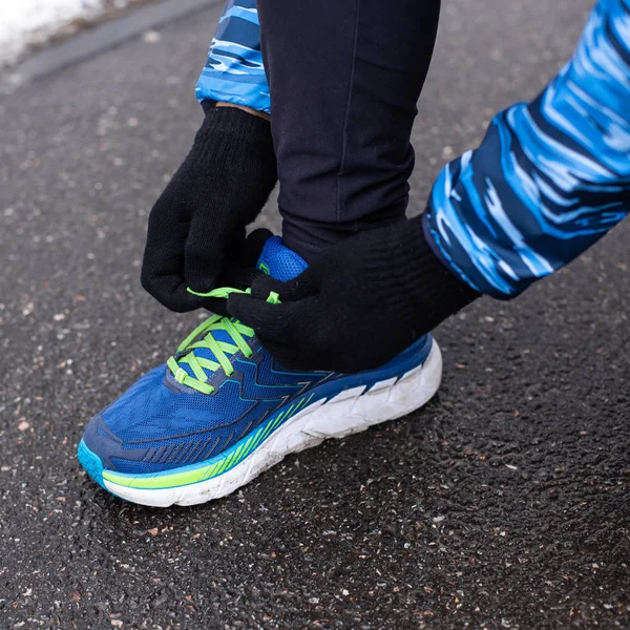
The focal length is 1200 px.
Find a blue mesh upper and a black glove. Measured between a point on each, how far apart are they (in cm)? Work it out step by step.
Blue mesh upper: at (223, 414), depth ≈ 87.8 cm
Black glove: at (356, 301), depth ≈ 74.3 cm
Offset in the image plane ≈ 12.3 cm
Depth offset = 87.8 - 74.3 = 13.5 cm
Straight-line distance = sqrt(offset in the image plane^2 + depth offset^2) = sqrt(12.3^2 + 13.5^2) = 18.3 cm
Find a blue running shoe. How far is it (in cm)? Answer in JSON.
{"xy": [239, 410], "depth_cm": 88.2}
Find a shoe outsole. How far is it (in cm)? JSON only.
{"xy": [295, 434], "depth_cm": 91.1}
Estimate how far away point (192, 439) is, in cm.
87.2
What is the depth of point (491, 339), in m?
1.04
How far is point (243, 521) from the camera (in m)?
0.87
